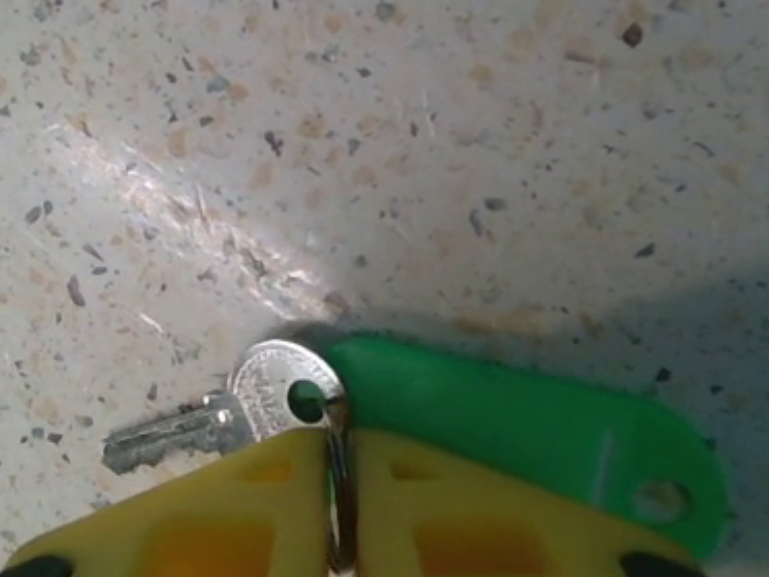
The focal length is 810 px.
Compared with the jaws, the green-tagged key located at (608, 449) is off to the right.
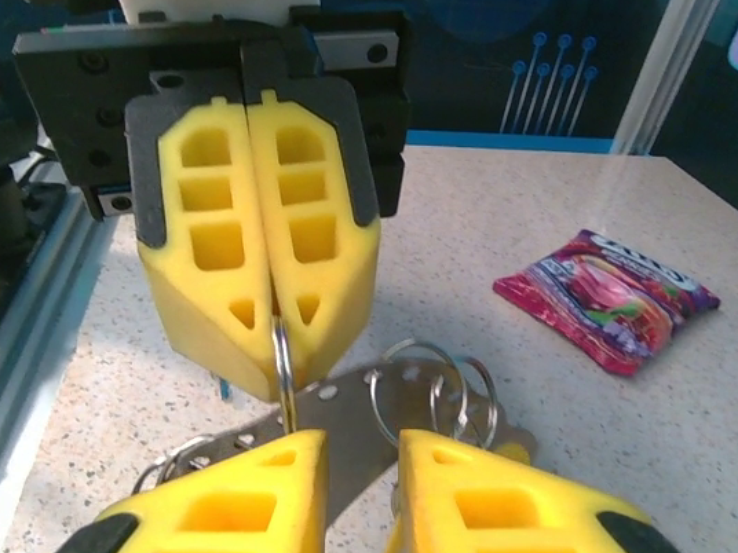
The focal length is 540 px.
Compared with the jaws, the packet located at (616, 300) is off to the right.
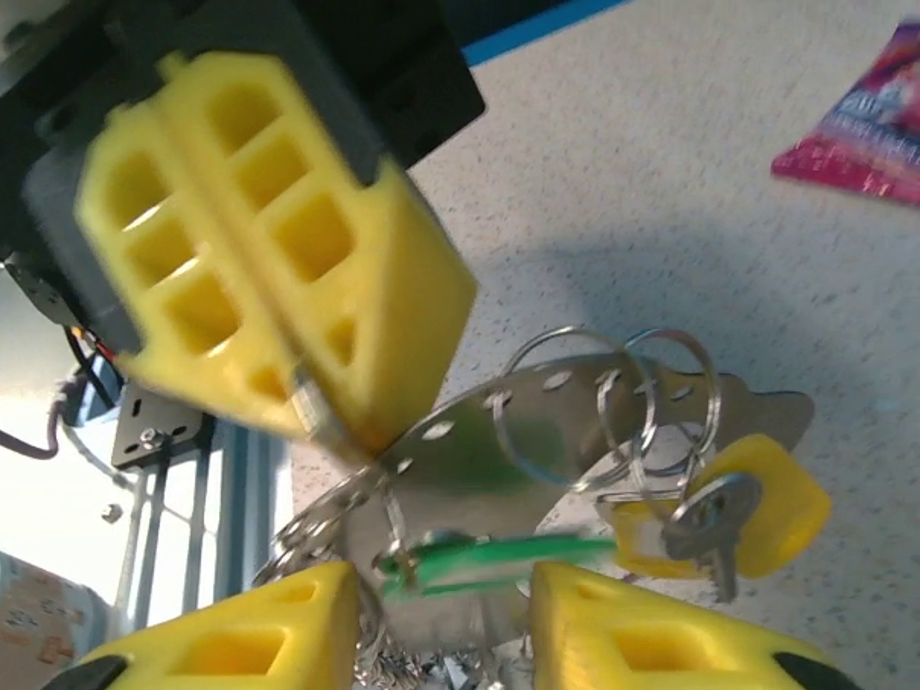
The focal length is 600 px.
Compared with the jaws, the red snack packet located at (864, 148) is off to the right.
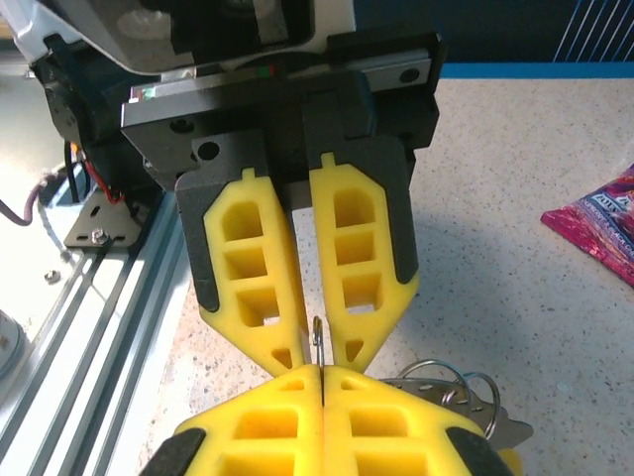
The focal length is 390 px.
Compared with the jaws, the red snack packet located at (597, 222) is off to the right.
